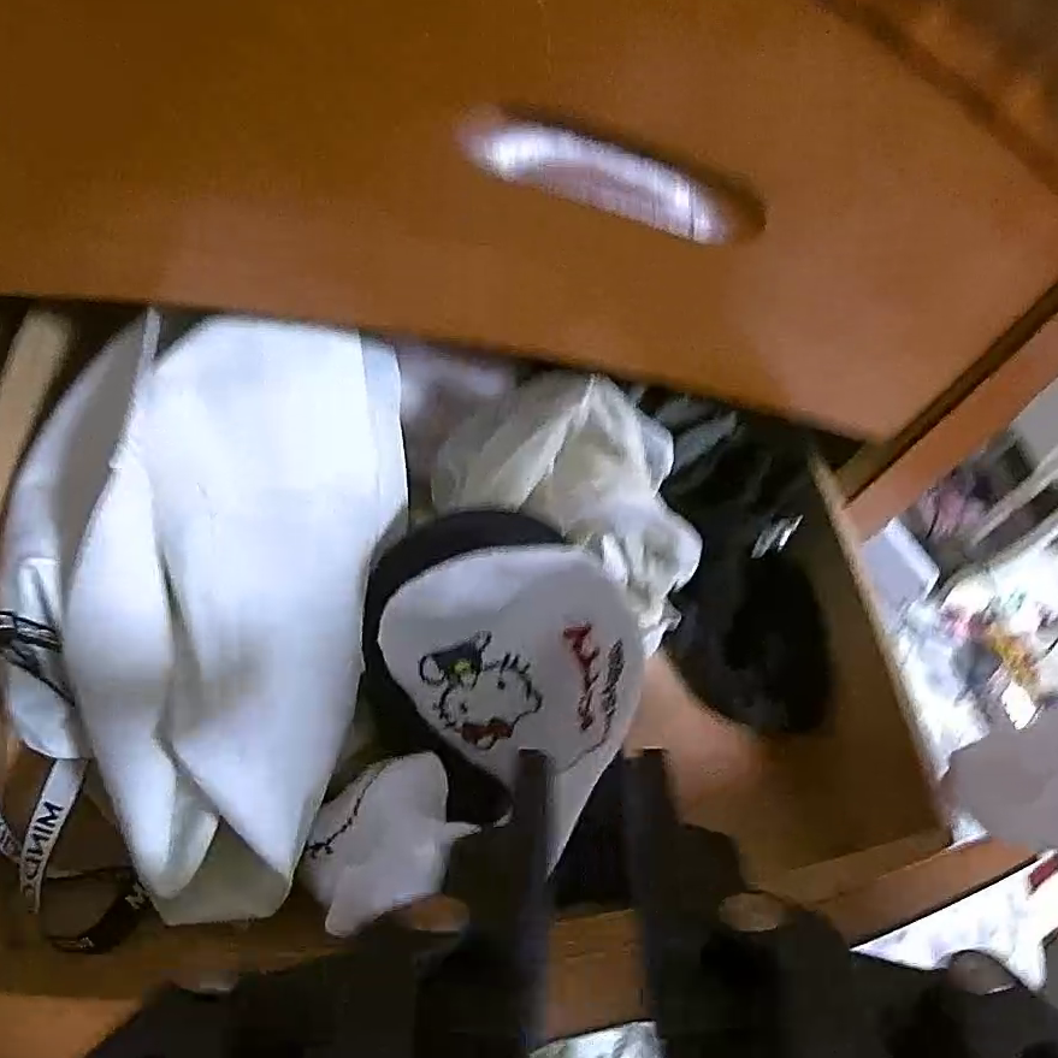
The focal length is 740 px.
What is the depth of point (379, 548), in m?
0.232
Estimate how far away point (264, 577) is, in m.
0.189
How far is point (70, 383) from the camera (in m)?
0.214
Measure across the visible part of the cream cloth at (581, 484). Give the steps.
Physical size ~ 10.4 cm
Edges: (474, 413), (698, 562)
Apparent size = sqrt((698 - 474)**2 + (562 - 413)**2) = 269 px
